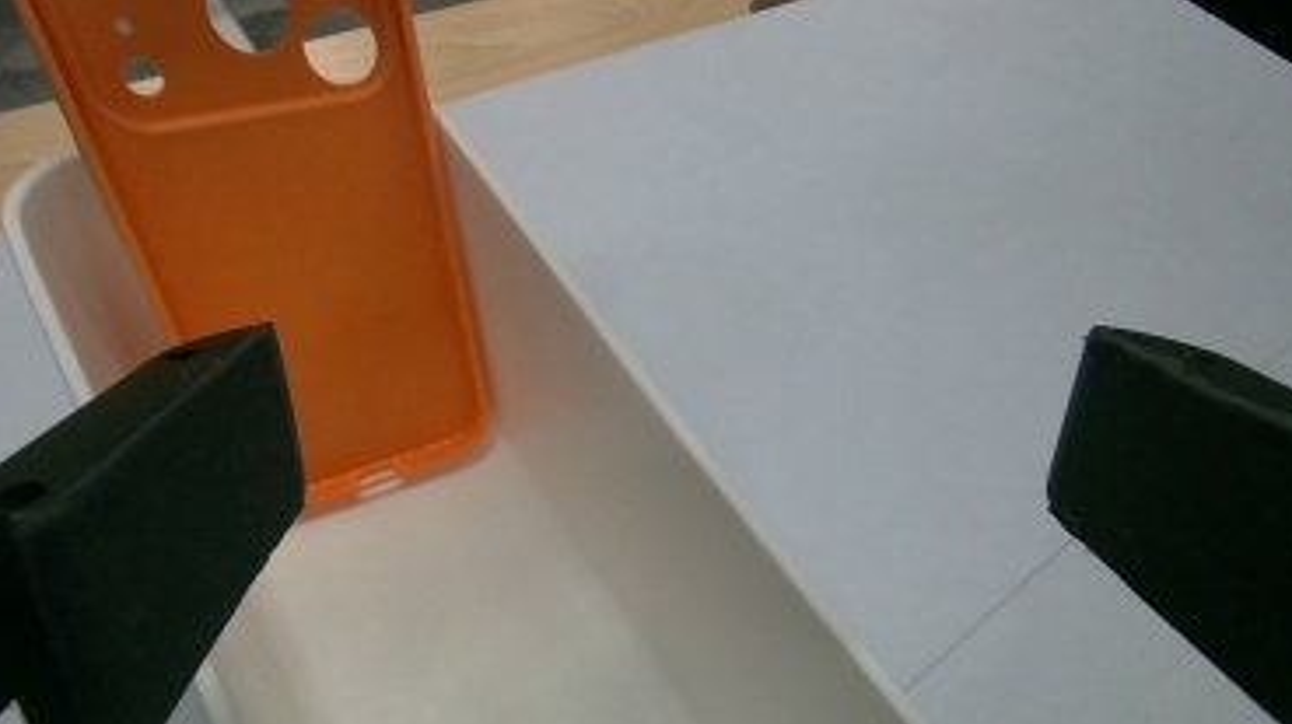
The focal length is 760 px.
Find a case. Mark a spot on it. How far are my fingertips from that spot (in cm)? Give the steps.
Where the fingertips would meet: pixel (660, 383), depth: about 10.8 cm
Case: pixel (260, 222), depth: about 18.6 cm
Forward = object depth - fingertip depth = 18.6 - 10.8 = 7.8 cm
Right of the fingertips: about -9.5 cm
Down from the fingertips: about -4.3 cm
Total distance = sqrt(forward^2 + right^2 + down^2) = sqrt(7.8^2 + (-9.5)^2 + (-4.3)^2) = 13.0 cm
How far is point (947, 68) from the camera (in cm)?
41.7
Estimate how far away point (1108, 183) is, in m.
0.381
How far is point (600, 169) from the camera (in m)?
0.330
